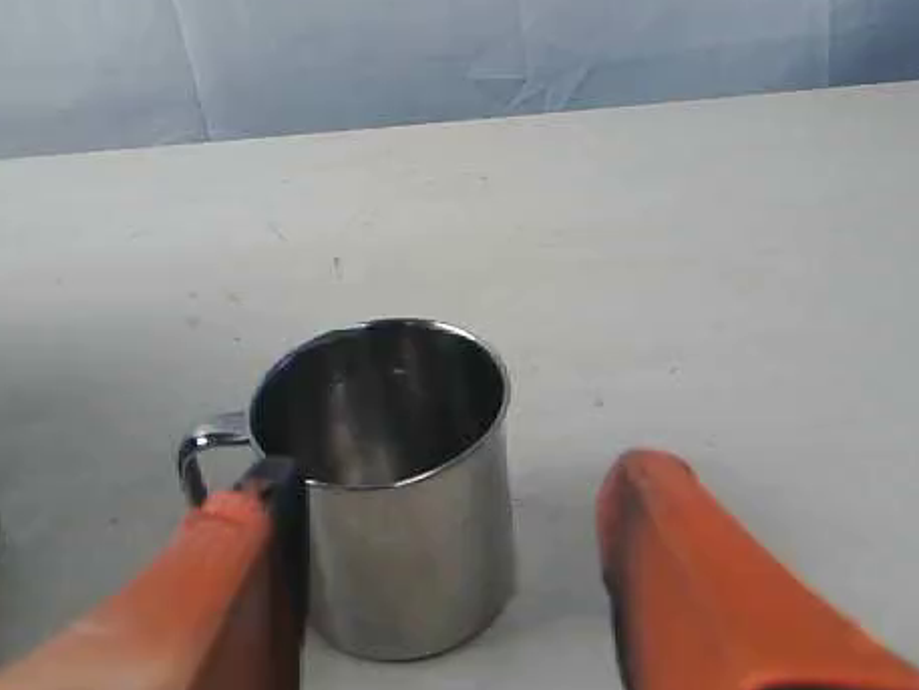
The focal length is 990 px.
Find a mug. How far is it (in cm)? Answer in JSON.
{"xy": [387, 487], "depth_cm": 28.0}
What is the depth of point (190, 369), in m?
0.473
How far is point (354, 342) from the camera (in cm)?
35.2
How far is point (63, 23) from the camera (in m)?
0.704
